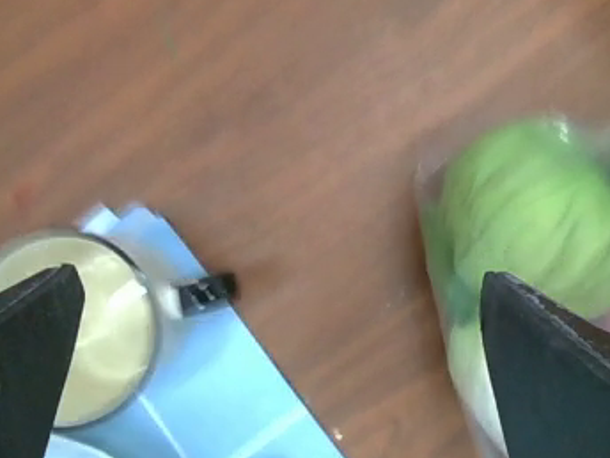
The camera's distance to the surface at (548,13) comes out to 15.4 inches.
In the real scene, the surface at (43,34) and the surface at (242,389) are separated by 9.4 inches, point to point.
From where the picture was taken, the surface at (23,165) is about 15.9 inches away.
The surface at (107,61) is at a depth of 15.9 inches.
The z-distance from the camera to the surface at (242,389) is 15.5 inches.
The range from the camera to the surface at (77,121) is 15.9 inches.
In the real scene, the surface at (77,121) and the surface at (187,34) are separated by 3.2 inches, point to point.
